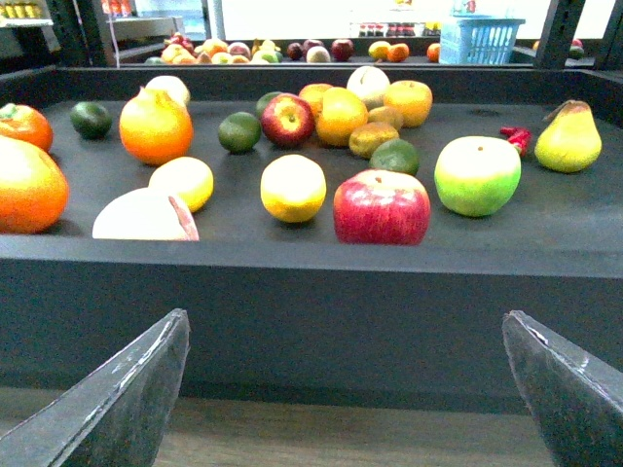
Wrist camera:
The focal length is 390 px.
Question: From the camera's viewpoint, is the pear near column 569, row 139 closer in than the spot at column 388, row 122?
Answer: yep

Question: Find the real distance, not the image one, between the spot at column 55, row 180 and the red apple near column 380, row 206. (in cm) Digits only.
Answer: 30.4

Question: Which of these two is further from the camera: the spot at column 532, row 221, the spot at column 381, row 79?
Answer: spot at column 381, row 79

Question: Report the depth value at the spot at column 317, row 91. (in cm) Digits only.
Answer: 62.1

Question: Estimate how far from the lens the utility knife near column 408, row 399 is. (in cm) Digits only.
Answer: no utility knife in view

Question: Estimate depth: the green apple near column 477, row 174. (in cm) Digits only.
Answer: 38.1

